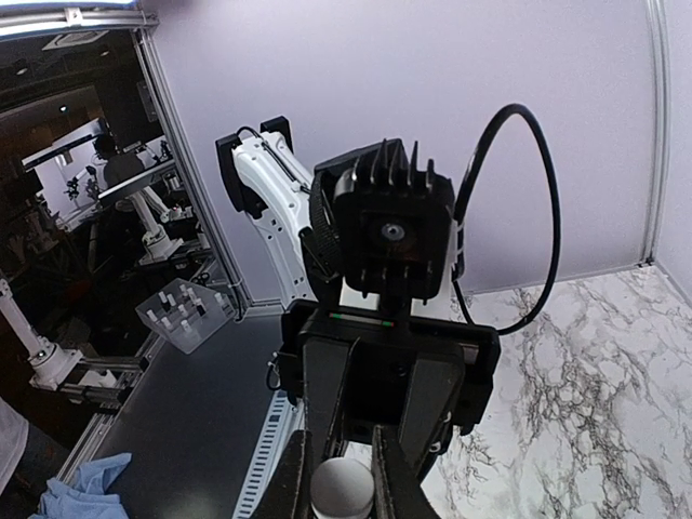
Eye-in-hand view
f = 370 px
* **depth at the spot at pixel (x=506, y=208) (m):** 0.704
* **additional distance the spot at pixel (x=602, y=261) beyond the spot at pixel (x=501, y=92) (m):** 0.127
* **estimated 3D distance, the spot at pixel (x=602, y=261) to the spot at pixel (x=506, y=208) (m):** 0.305
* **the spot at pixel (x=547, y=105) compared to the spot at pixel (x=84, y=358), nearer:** spot at pixel (x=547, y=105)
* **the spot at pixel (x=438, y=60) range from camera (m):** 0.593
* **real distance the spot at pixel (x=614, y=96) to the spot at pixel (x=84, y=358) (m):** 1.446
